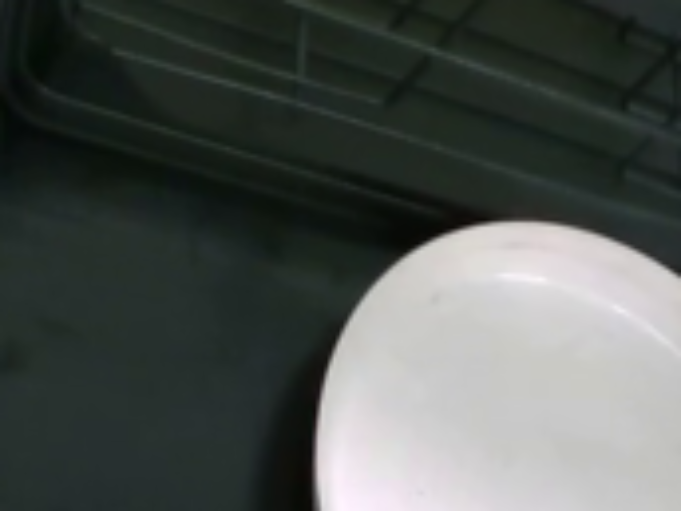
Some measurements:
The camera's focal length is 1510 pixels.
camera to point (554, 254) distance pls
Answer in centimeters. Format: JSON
{"value_cm": 51.8}
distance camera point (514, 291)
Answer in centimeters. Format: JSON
{"value_cm": 51.3}
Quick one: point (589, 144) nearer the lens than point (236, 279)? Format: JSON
{"value": false}
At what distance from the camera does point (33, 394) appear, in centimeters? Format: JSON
{"value_cm": 42.7}
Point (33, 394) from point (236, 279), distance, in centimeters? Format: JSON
{"value_cm": 7.9}
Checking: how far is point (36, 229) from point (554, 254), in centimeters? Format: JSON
{"value_cm": 17.6}
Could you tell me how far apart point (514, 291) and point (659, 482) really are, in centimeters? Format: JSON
{"value_cm": 8.1}
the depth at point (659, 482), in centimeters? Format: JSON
{"value_cm": 50.2}
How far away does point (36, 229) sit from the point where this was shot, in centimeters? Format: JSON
{"value_cm": 45.5}
